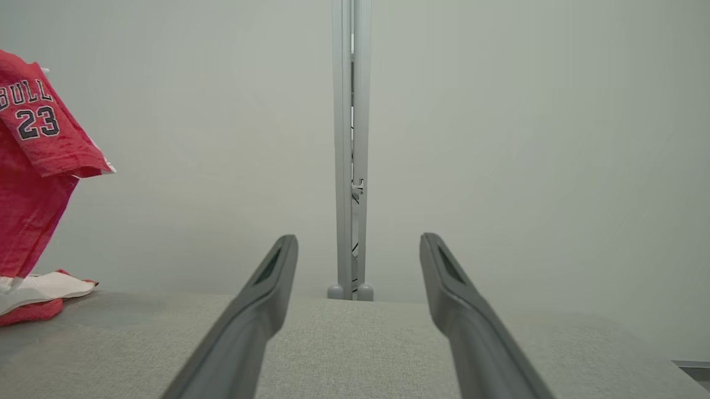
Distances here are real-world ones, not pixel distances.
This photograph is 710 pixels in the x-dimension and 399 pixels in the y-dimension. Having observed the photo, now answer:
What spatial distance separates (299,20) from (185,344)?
0.591 m

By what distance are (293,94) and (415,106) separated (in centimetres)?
25.3

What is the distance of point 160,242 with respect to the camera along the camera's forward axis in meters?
0.745

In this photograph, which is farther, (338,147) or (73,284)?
(338,147)

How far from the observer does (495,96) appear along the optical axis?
61.5 cm

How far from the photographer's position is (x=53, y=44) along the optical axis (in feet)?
2.144

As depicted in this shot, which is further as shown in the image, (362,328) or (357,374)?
(362,328)

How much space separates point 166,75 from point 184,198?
271 mm

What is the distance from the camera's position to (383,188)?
0.681m

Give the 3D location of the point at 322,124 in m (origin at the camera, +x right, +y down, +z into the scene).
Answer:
(-0.070, -0.157, 0.653)

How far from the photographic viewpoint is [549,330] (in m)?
0.380

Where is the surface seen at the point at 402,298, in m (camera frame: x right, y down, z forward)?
(0.117, 0.245, 0.739)

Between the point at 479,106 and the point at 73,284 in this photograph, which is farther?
the point at 479,106

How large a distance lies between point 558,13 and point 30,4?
1.097m

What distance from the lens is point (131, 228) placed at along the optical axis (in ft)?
2.440

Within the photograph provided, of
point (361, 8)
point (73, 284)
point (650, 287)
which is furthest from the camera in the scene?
point (650, 287)

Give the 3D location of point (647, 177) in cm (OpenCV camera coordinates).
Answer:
(60.9, -4.6, 61.7)

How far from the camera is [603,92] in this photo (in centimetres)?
59.3

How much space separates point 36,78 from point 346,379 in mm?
436

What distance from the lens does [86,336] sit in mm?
339

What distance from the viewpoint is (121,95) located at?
67.0 cm

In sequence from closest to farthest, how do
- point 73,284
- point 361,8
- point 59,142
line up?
point 59,142 → point 73,284 → point 361,8
